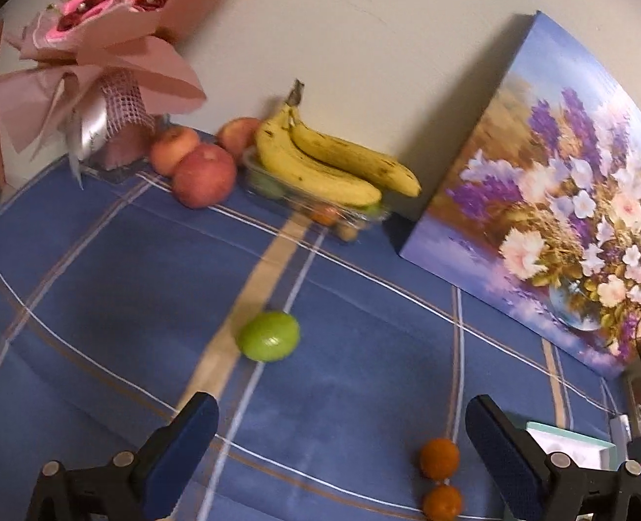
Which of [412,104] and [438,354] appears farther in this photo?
[412,104]

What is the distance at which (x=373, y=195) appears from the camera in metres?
0.355

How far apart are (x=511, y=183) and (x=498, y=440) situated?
0.332 metres

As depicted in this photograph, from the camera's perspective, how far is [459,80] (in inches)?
12.20

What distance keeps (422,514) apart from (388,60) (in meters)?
0.495

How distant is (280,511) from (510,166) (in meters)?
0.415

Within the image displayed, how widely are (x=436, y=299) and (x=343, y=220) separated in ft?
0.497

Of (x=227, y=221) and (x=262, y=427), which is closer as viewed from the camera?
(x=262, y=427)

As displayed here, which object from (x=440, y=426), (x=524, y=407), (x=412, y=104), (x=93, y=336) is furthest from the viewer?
(x=412, y=104)

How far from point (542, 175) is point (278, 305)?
34.5 cm

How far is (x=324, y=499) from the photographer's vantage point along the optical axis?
0.569ft

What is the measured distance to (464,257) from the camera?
1.205 feet

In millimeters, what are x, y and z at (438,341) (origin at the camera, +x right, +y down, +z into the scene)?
(132, 88, 309)

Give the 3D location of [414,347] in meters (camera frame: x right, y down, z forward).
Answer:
(0.098, 0.090, 0.295)

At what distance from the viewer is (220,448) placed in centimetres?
18.0

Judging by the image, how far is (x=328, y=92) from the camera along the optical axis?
35.9 cm

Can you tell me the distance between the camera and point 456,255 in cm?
36.8

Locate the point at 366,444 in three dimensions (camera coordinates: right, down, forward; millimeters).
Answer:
(37, 151, 214)

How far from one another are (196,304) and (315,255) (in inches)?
5.65

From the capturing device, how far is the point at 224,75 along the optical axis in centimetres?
37.0

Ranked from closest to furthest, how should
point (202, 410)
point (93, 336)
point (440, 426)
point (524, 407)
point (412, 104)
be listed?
point (202, 410), point (93, 336), point (440, 426), point (524, 407), point (412, 104)

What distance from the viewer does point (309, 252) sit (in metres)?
0.338

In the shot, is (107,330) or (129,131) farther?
(129,131)
